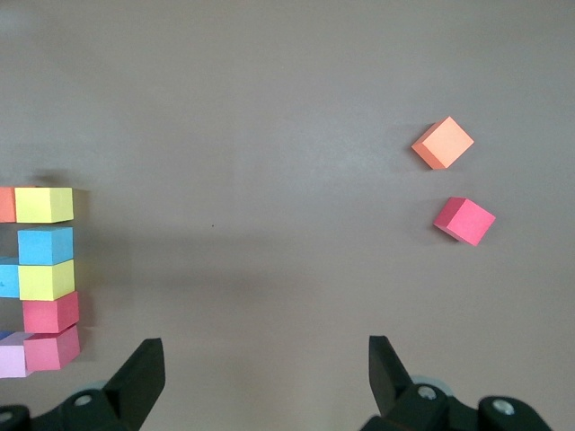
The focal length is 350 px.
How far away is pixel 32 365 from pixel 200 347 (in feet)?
0.96

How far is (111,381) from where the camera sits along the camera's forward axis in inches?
4.79

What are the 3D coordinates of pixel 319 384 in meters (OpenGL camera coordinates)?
(0.058, -0.331, -0.681)

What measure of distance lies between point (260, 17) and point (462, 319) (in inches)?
26.58

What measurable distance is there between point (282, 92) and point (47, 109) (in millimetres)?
436

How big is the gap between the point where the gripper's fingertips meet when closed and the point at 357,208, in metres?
0.51

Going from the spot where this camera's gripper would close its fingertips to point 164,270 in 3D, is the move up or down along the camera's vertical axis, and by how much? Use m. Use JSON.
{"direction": "down", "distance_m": 0.043}

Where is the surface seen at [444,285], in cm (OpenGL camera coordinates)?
(29.4, -13.2, -65.9)

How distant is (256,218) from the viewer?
651mm

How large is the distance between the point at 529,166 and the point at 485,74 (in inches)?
7.32

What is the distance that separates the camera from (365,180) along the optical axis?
641 millimetres

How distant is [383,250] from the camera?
654 mm

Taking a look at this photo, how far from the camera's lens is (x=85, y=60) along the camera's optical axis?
2.056ft

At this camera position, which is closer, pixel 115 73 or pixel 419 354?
pixel 115 73

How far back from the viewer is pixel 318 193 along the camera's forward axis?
645 millimetres

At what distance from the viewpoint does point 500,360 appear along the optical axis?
0.67 metres

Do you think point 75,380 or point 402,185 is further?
point 75,380

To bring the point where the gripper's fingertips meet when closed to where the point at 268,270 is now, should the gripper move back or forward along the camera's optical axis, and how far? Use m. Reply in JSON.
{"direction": "forward", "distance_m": 0.497}

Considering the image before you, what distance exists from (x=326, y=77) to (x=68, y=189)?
0.52 meters

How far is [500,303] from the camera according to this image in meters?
0.66

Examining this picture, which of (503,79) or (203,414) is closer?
(503,79)

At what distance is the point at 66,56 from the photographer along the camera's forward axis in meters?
0.63

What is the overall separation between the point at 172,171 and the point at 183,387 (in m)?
0.43

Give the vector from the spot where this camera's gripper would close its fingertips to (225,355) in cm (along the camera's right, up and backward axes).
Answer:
(-11.4, -21.1, -51.4)

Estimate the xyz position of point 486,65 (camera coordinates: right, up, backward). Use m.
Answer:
(0.353, 0.271, -0.617)
